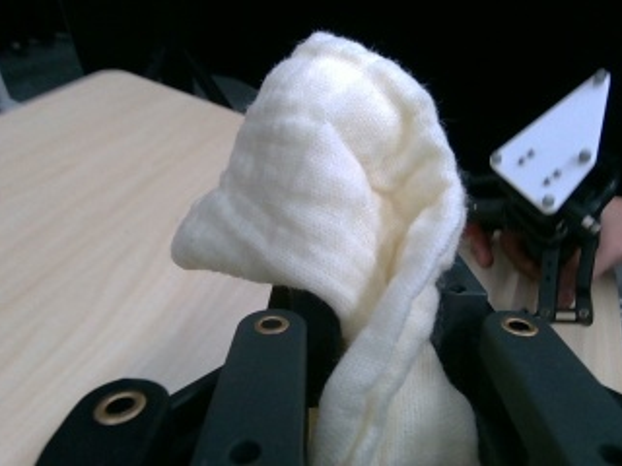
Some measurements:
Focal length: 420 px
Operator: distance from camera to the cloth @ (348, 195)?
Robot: approx. 86 mm
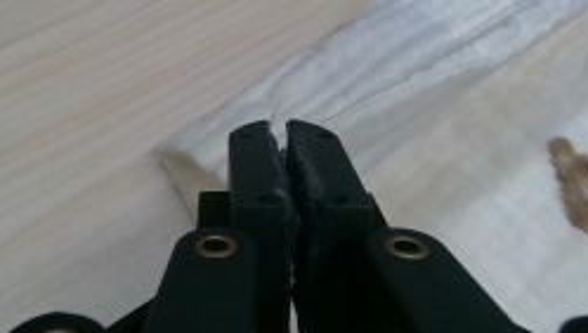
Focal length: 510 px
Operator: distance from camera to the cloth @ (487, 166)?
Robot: approx. 199 mm
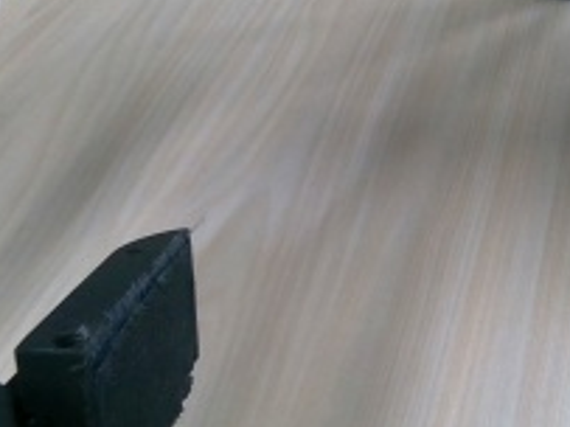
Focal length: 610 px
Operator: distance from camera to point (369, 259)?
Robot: approx. 268 mm
